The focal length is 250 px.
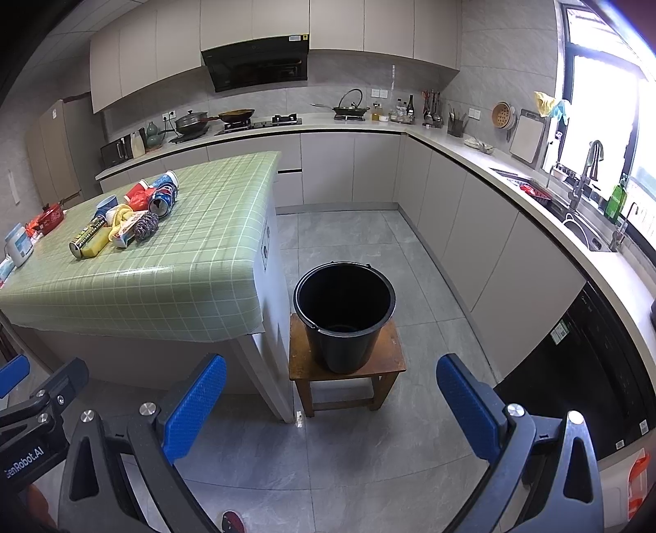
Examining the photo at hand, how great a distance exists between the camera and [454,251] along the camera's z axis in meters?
1.405

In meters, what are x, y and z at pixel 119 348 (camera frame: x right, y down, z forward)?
(-0.878, 0.272, 0.743)

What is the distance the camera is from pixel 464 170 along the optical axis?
3.738ft

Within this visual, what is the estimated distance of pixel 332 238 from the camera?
1.946m

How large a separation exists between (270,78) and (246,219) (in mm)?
2151

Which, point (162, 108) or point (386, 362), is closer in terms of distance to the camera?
point (386, 362)

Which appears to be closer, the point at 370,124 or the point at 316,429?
the point at 316,429

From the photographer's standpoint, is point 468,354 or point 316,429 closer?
point 316,429

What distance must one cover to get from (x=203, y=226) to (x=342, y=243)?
1.512 metres

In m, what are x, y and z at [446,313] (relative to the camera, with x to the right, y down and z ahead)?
(0.695, 0.185, 1.396)

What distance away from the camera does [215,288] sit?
1.165ft

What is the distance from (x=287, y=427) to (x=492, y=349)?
107.9 centimetres

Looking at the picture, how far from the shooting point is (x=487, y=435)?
6.3cm

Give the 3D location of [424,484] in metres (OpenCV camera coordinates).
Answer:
(0.382, 0.821, 0.726)

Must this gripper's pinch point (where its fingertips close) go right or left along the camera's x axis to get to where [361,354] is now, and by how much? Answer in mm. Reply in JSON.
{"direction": "right", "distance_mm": 73}

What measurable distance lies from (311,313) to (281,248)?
1.268 metres

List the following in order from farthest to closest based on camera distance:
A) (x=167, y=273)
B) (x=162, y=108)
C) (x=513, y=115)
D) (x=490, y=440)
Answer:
(x=162, y=108) → (x=513, y=115) → (x=167, y=273) → (x=490, y=440)

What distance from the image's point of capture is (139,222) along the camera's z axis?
404mm

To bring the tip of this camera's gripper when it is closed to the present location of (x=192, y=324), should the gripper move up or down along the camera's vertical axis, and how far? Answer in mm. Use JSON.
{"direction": "down", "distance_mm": 37}

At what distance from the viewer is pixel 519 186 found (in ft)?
3.211

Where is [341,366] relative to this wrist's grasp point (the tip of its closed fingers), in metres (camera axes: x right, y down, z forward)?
(0.026, 0.183, 0.512)

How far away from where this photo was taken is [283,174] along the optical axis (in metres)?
1.937

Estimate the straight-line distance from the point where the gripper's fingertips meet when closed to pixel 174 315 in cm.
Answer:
36.2

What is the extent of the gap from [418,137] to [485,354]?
5.081ft

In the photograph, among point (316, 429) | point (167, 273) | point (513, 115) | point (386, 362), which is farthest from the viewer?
point (513, 115)

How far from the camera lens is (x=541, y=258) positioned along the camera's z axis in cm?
72.5

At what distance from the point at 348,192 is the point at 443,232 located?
964 millimetres
